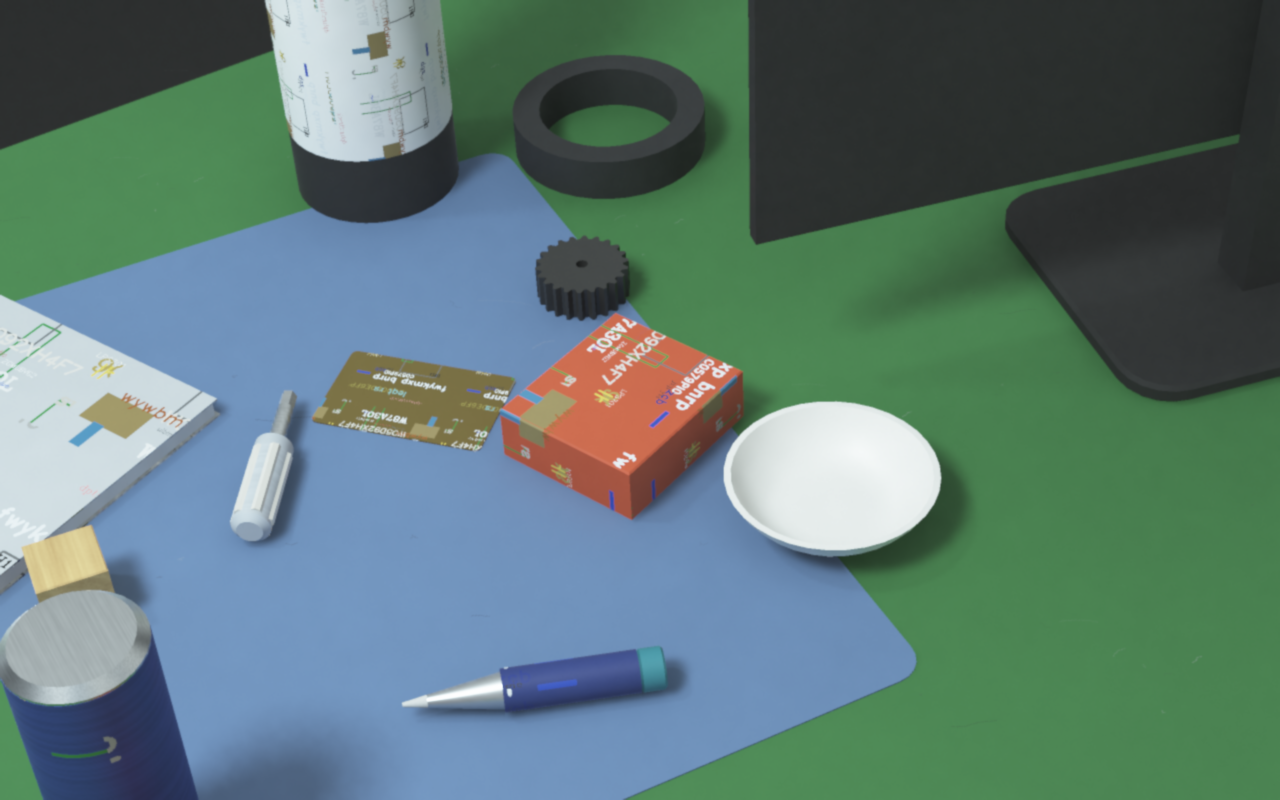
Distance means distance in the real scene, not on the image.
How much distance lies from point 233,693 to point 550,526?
16.0 cm

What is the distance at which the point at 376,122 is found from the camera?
1102 mm

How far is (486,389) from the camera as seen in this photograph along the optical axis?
1.036m

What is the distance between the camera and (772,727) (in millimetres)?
872

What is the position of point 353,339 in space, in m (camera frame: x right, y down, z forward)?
(-0.143, -0.030, 1.070)

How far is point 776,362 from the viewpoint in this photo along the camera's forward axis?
1045 millimetres

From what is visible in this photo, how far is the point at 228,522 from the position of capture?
3.198ft

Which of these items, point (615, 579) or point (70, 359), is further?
point (70, 359)

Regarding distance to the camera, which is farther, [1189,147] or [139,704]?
[1189,147]

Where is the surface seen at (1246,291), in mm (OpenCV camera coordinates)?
(298, -53, 1056)

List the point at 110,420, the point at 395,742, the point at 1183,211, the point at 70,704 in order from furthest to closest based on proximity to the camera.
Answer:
the point at 1183,211 → the point at 110,420 → the point at 395,742 → the point at 70,704

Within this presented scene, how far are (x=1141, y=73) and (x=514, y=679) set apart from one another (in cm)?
39.9

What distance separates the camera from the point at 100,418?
1.016 meters

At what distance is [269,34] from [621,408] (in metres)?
2.089

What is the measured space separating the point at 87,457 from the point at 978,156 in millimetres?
434

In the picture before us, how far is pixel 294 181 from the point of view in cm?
117.5

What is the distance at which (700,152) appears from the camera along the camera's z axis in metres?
1.174
